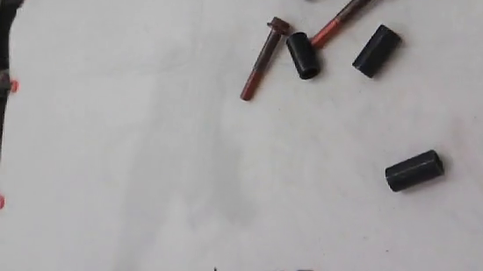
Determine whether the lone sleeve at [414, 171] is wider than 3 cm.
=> No
